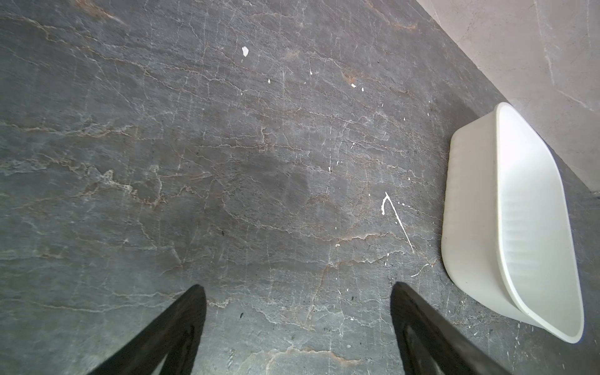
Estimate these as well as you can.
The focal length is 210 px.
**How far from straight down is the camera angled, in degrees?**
around 29 degrees

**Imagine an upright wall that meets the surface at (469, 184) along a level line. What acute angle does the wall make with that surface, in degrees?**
around 13 degrees

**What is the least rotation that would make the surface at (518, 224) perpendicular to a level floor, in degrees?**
around 11 degrees

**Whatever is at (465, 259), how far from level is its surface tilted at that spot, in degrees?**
around 83 degrees

